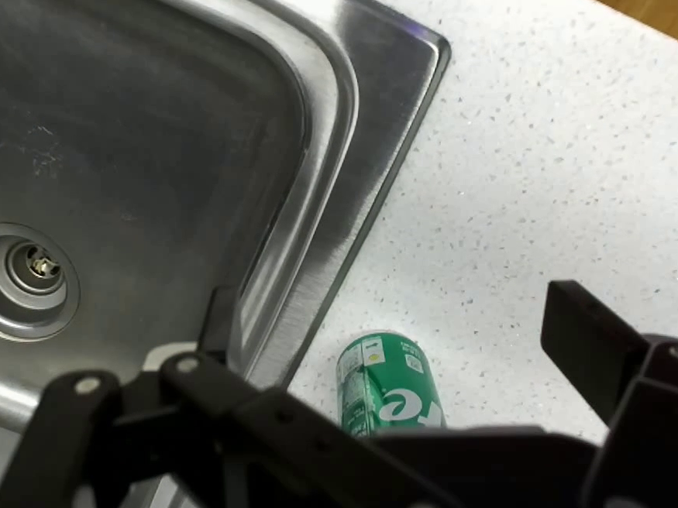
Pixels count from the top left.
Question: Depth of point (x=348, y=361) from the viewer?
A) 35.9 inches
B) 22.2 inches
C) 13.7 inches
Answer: C

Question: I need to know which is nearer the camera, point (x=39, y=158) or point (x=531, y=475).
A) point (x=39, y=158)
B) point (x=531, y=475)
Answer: B

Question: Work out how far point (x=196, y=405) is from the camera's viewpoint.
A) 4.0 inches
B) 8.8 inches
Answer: A

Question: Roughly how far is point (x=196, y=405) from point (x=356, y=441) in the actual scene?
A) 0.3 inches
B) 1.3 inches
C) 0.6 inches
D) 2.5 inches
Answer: B

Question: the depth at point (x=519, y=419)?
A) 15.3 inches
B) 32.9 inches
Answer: A

